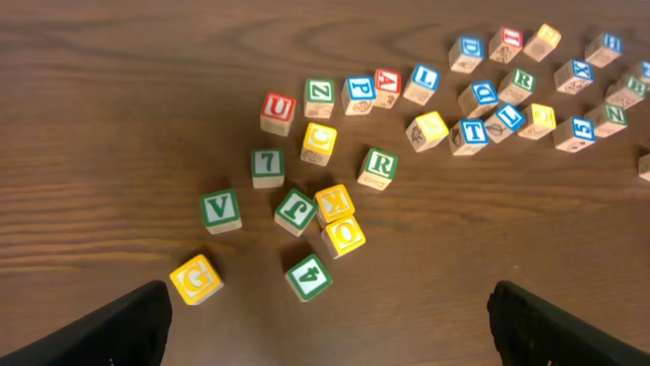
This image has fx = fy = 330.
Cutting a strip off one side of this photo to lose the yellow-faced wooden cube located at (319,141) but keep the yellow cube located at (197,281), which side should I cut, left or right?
right
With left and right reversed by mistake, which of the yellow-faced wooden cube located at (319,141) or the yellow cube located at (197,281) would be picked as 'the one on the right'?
the yellow cube
